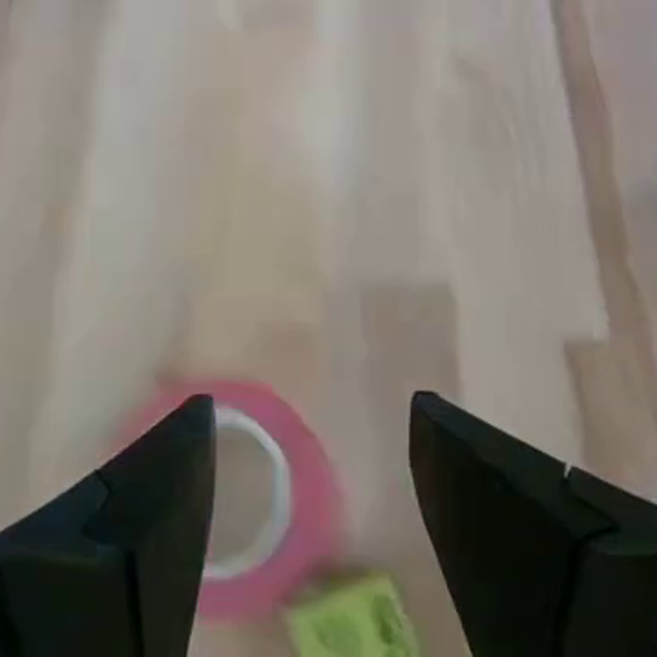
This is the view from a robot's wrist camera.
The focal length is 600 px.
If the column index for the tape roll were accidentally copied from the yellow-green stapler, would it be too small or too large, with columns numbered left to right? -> too large
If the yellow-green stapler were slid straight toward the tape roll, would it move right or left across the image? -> left
